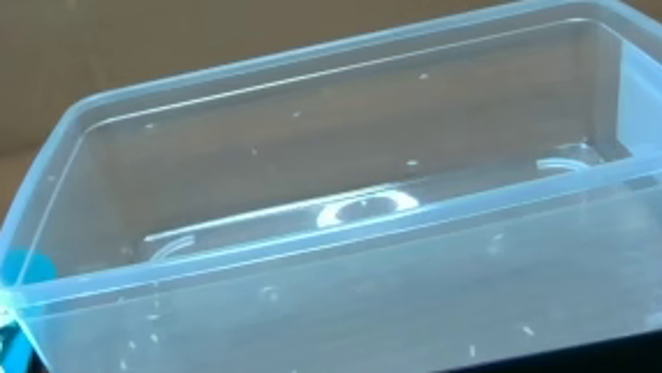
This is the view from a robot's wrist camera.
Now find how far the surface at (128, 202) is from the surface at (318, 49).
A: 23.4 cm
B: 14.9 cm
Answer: B
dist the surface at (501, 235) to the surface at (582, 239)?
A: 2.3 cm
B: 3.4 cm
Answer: B
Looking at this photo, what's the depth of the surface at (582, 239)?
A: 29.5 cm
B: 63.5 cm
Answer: A
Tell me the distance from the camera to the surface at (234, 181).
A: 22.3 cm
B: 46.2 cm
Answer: B
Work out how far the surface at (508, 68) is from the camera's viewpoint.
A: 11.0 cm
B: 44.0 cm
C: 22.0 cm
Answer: B
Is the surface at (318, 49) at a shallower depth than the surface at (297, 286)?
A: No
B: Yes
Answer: A
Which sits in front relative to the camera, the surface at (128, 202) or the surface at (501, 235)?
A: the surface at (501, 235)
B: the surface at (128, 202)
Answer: A
